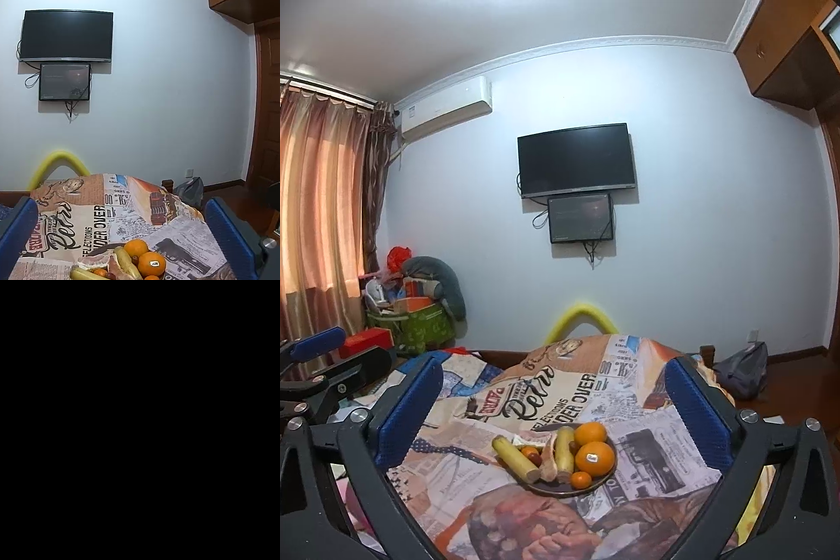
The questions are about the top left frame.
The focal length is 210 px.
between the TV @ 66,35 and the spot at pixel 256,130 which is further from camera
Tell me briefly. Looks like the spot at pixel 256,130.
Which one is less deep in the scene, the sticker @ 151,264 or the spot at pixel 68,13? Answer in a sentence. The nearer one is the sticker @ 151,264.
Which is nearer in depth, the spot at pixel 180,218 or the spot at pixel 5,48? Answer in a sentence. The spot at pixel 180,218 is closest.
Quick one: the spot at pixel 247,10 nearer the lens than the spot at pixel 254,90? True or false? True
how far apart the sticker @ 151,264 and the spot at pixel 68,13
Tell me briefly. Straight line: 168 centimetres.
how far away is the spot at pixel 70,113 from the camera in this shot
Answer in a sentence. That's 158 centimetres.
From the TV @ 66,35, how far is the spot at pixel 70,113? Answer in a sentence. They're about 62 centimetres apart.
